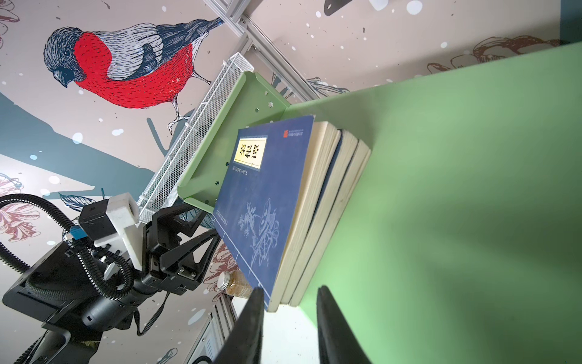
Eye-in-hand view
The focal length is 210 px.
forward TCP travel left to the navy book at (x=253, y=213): 9.2cm
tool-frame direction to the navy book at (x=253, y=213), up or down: Down
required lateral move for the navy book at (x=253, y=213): Left
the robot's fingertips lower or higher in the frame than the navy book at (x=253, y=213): Lower
